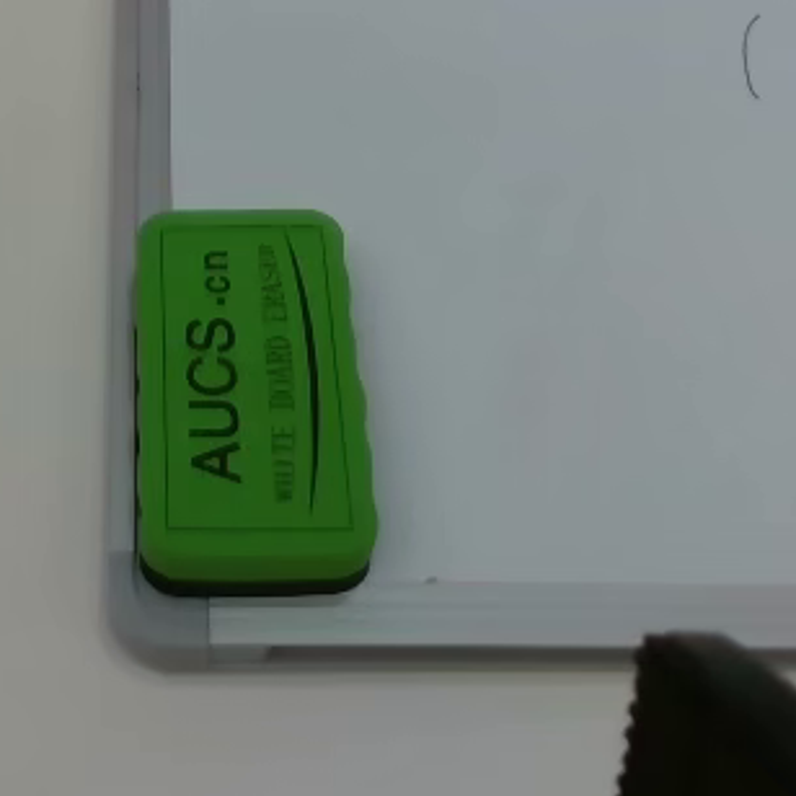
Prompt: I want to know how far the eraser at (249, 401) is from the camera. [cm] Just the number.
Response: 37.7

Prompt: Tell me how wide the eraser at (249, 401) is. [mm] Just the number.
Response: 55

